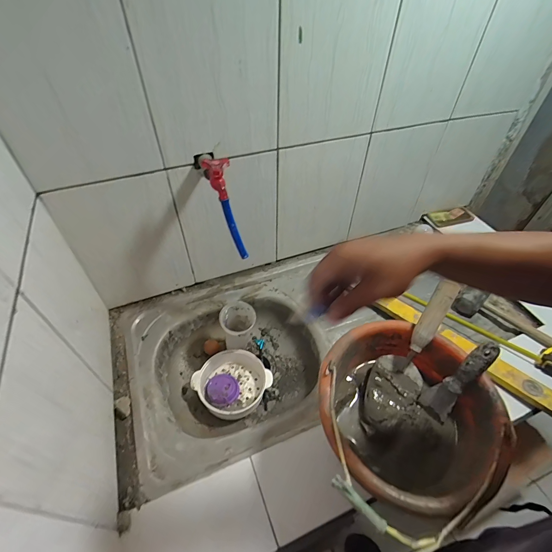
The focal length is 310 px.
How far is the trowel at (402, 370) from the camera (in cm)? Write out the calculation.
Edges: (440, 279), (387, 428)
Actual size parallel to the image plane ≈ 27.7 cm
Size in pixels = √((440 − 387)² + (428 − 279)²) = 158 px
Depth = focal length × actual size / size in pixels = 310 × 27.7 / 158 = 54.3 cm
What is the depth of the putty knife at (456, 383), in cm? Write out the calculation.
Edges: (490, 342), (430, 415)
Actual size parallel to the image plane ≈ 15.8 cm
Size in pixels = √((490 − 430)² + (415 − 342)²) = 94 px
Depth = focal length × actual size / size in pixels = 310 × 15.8 / 94 = 52.1 cm
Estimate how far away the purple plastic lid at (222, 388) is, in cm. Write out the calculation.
Edges: (204, 390), (240, 390)
Actual size parallel to the image plane ≈ 9.2 cm
Size in pixels = 240 − 204 = 36 px
Depth = focal length × actual size / size in pixels = 310 × 9.2 / 36 = 79.2 cm
